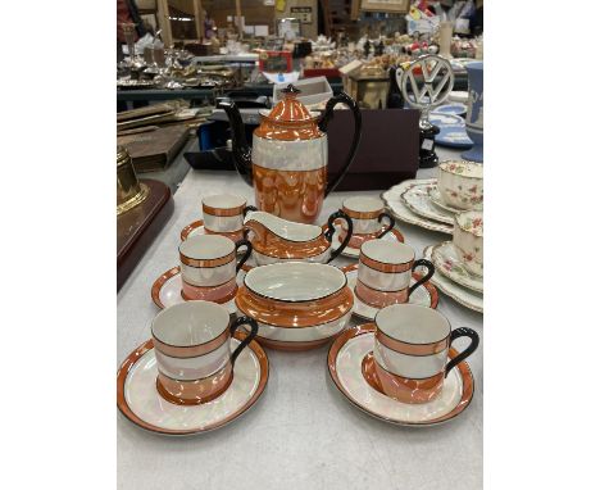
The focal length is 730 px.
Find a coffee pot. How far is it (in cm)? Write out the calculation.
Position in the image: (290, 155)
Endpoints: (278, 216), (299, 90)
Size in the image = sqrt((299 - 278)^2 + (216 - 90)^2) = 128 px
Actual size: about 15.3 cm
Depth = focal length * actual size / size in the image = 730 * 15.3 / 128 = 87.3 cm
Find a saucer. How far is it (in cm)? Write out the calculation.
Position in the image: (187, 416)
Endpoints: (117, 400), (266, 385)
Size in the image = sqrt((266 - 117)^2 + (400 - 385)^2) = 150 px
Actual size: about 12.9 cm
Depth = focal length * actual size / size in the image = 730 * 12.9 / 150 = 62.8 cm
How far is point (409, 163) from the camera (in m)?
1.093
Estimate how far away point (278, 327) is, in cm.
67.5
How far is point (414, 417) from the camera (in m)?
0.617
